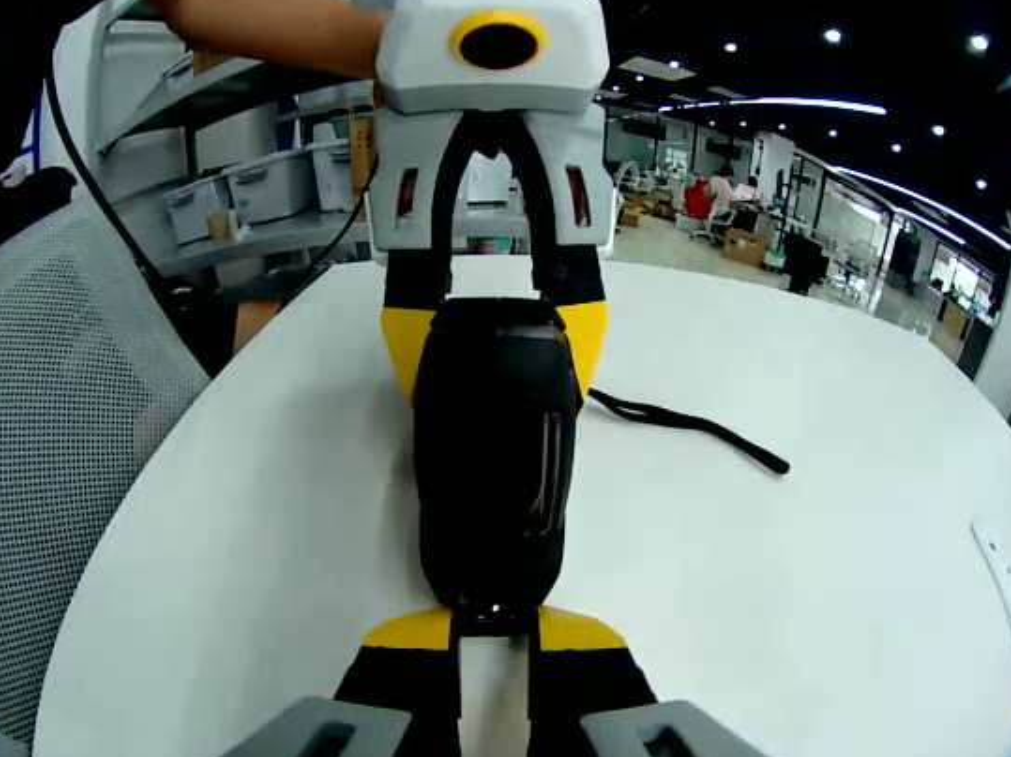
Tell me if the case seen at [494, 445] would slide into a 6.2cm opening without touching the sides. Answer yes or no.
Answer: yes
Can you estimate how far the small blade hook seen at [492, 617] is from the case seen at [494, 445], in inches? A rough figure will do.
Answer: roughly 2in
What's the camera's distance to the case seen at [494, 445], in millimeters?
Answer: roughly 95mm
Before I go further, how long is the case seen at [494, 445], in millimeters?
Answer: roughly 84mm
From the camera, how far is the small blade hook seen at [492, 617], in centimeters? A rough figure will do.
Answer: roughly 10cm
